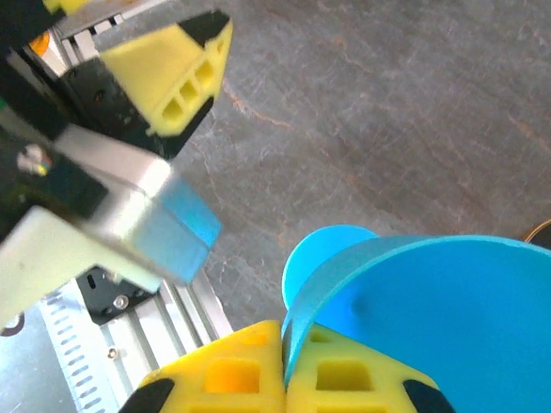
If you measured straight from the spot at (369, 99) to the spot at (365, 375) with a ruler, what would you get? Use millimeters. around 403 mm
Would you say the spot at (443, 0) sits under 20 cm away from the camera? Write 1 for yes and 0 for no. 0
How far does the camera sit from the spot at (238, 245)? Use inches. around 16 in
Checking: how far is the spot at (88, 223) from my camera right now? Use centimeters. around 8 cm
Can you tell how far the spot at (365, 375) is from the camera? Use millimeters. around 69 mm
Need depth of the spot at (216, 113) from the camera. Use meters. around 0.44 m
